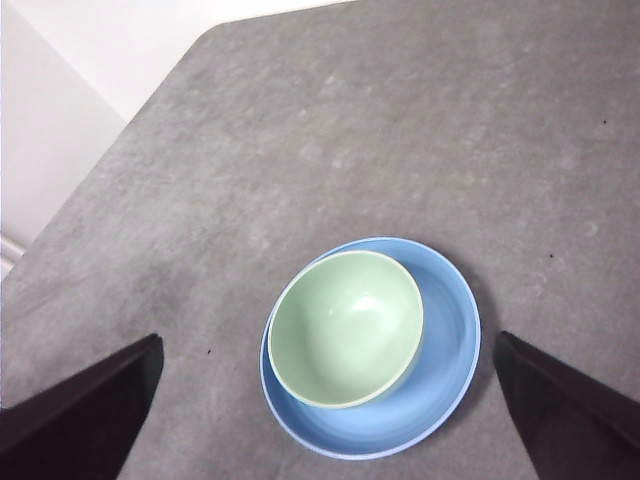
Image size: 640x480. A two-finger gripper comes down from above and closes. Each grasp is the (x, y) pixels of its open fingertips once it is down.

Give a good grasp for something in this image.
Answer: [[285, 399], [347, 339]]

